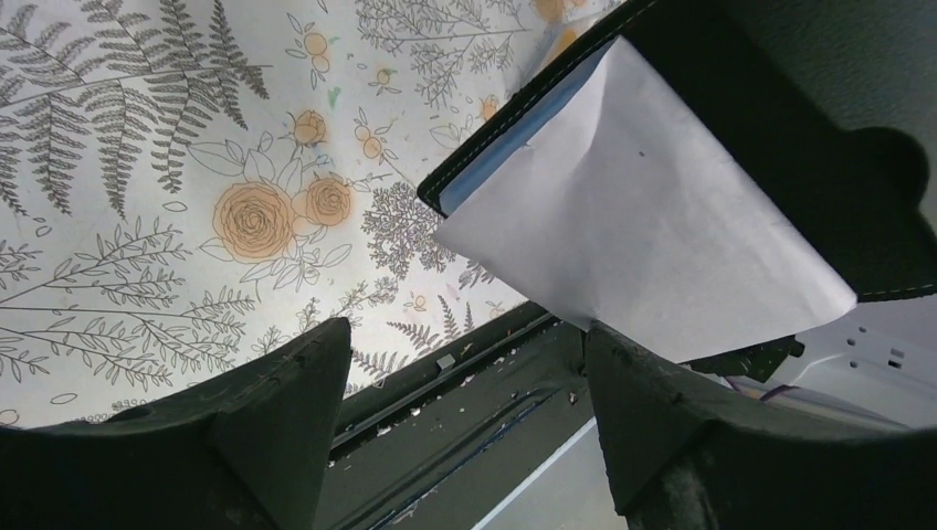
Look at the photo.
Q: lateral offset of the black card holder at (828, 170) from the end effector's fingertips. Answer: Right 2.9 in
